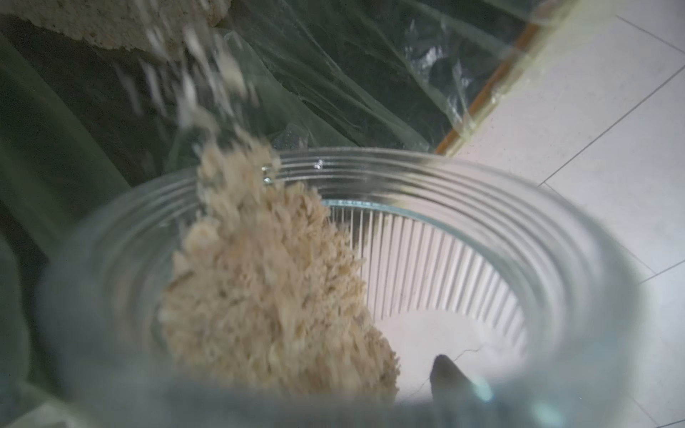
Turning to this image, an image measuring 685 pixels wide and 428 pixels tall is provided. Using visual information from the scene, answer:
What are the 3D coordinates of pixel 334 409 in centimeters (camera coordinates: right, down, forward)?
(0.0, 4.6, 6.4)

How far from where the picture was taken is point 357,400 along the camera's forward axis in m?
0.069

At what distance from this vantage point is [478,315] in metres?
0.096

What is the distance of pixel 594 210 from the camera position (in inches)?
10.41

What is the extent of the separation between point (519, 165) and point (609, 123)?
79 mm

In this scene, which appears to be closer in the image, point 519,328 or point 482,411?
point 482,411

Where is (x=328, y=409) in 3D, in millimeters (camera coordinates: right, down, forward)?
(-1, 46, 65)

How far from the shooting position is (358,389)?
6.2 centimetres

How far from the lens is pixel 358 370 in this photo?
65 millimetres

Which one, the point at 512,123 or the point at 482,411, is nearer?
the point at 482,411

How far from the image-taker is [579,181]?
267 mm

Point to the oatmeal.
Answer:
(266,289)

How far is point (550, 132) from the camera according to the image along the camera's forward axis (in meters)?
0.273

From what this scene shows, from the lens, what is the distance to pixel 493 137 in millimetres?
303

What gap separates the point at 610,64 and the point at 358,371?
370 millimetres

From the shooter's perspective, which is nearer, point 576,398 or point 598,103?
point 576,398

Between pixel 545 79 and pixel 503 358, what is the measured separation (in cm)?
32.2

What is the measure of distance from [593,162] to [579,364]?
0.323 metres
